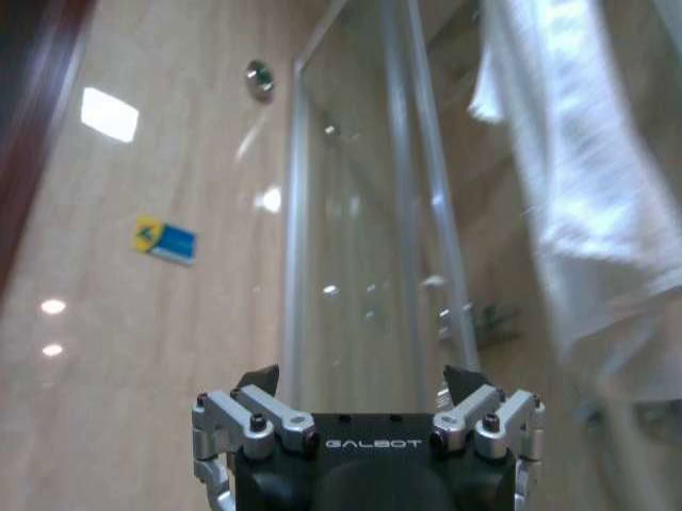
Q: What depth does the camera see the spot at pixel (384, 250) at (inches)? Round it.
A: 28 inches
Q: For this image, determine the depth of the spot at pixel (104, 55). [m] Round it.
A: 0.77 metres
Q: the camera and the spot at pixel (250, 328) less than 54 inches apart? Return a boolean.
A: true
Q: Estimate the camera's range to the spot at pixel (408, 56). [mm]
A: 759 millimetres
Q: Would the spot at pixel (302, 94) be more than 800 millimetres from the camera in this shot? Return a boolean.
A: true
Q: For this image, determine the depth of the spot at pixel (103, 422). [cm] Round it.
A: 59 centimetres
